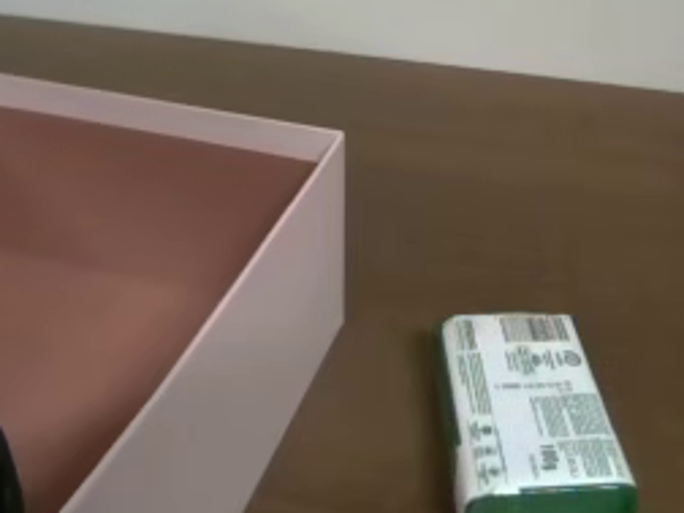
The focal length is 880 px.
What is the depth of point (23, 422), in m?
0.32
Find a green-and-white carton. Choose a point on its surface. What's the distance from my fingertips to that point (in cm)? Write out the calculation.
Where the fingertips would meet: at (438, 472), depth ~ 9.5 cm
Green-and-white carton: at (541, 468), depth ~ 28.1 cm
Forward = object depth - fingertip depth = 28.1 - 9.5 = 18.6 cm
Right of the fingertips ~ 3.3 cm
Down from the fingertips ~ 6.7 cm
Distance = sqrt(forward**2 + right**2 + down**2) = sqrt(18.6**2 + 3.3**2 + 6.7**2) = 20.0 cm
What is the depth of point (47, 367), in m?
0.35
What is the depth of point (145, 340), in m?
0.36
